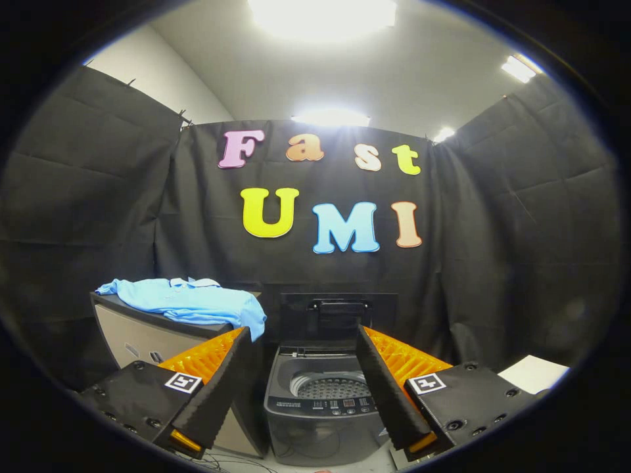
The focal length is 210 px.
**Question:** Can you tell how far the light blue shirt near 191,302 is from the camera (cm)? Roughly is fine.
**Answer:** 34 cm.

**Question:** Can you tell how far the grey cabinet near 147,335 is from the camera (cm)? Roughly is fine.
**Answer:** 27 cm.

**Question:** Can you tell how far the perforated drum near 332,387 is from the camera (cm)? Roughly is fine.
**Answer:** 51 cm.

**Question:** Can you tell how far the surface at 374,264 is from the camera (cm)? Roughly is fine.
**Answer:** 109 cm.

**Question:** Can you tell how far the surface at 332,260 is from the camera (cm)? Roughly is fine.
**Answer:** 109 cm.

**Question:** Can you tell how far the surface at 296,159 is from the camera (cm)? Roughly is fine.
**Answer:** 116 cm.

